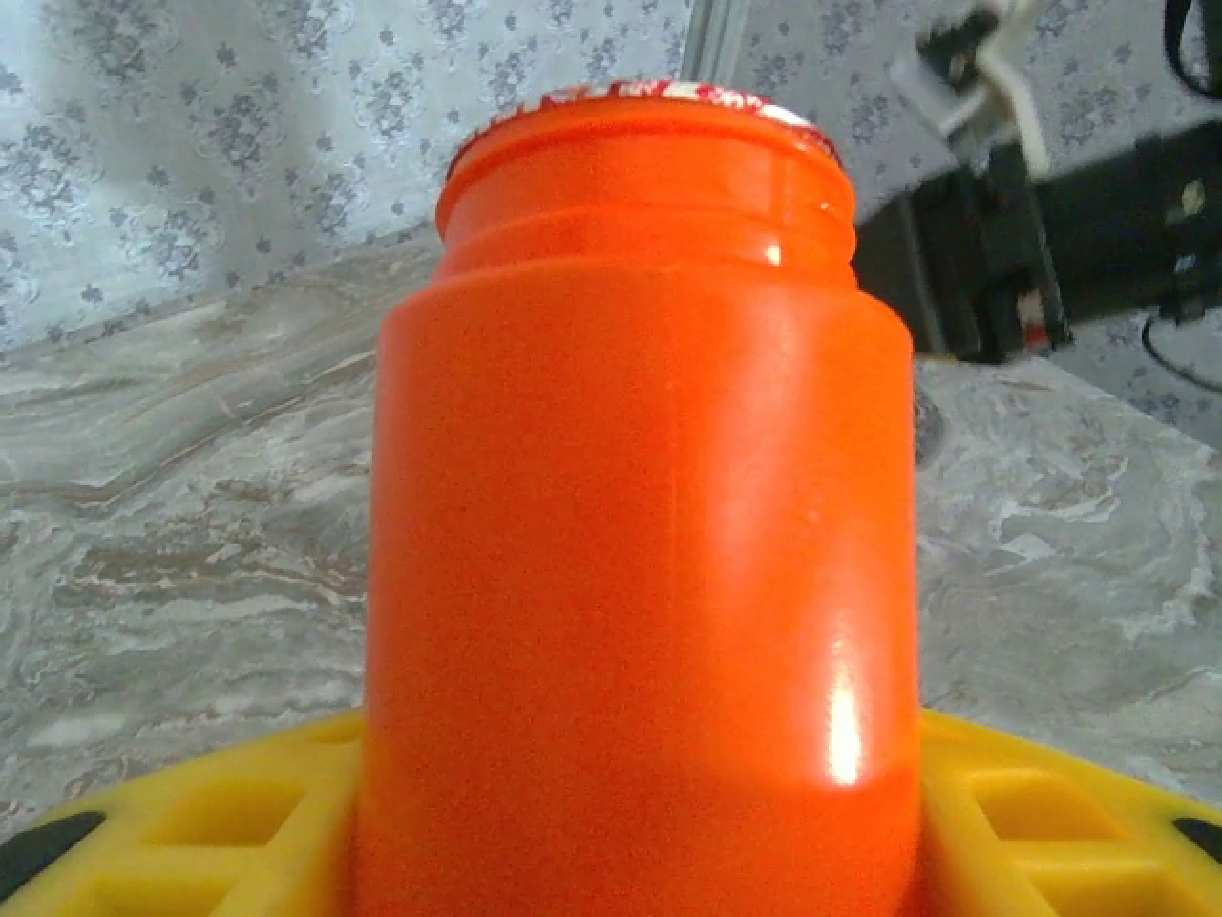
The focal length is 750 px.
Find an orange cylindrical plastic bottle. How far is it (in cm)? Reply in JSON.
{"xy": [642, 686], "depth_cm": 5.4}
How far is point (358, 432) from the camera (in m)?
0.449
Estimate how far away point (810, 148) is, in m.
0.066
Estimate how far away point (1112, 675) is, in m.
0.402
